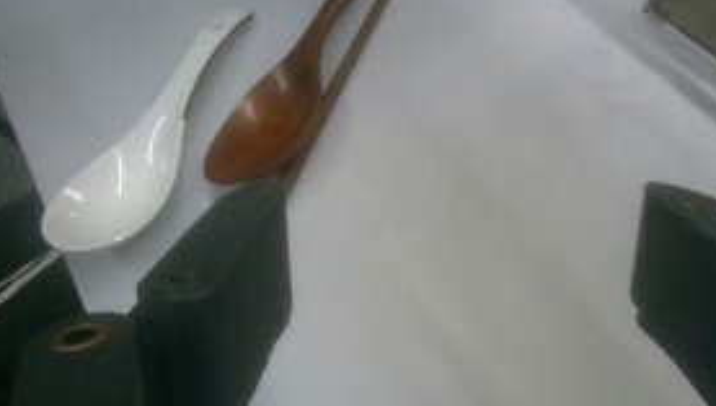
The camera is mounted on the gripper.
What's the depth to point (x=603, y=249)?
19 cm
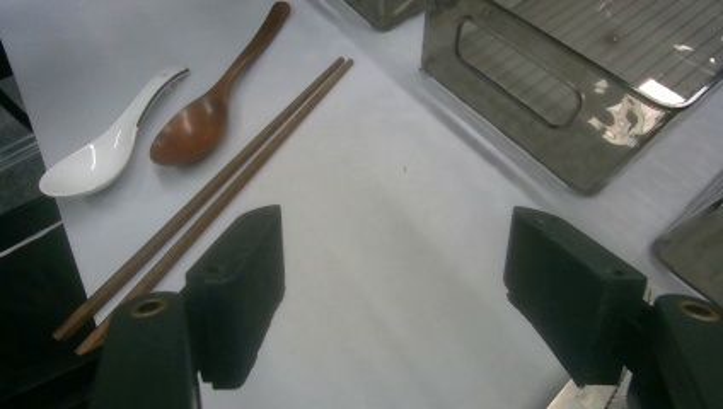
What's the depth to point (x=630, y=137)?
17 cm
